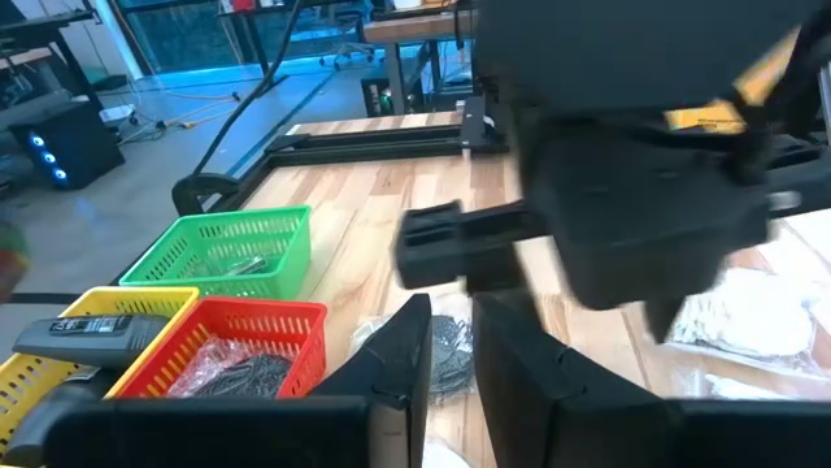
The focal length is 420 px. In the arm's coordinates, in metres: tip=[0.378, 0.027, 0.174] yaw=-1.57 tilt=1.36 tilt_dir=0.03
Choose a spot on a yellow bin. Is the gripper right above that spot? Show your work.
Yellow bin: at (33, 375)
Spot straight below the gripper: below the picture
Error right in the picture ~ -0.328 m
Error up in the picture ~ 0.129 m
Picture right, in the arm's axes = (cos(yaw), sin(yaw)) = (cos(-1.57), sin(-1.57)) = (0.001, -1.000)
Picture up, in the arm's axes = (-sin(yaw), cos(yaw)) = (1.000, 0.001)
Move = error right * picture right + error up * picture up = -0.328 * (0.001, -1.000) + 0.129 * (1.000, 0.001) = (0.129, 0.328) m
New position = tip + move = (0.378, 0.027) + (0.129, 0.328) = (0.507, 0.355) m
Distance to move = sqrt(0.129**2 + 0.328**2) = 0.352 m
Lined up (within 0.02 m)? 0.352 >= 0.02, so no
